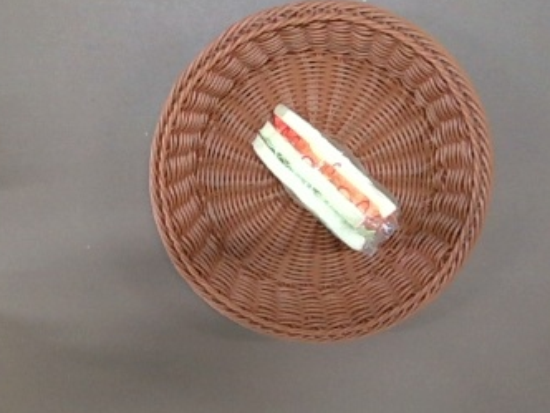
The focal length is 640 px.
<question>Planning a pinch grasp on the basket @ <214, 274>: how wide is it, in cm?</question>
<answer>29.2 cm</answer>
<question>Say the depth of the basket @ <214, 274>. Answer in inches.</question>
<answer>23.4 in</answer>
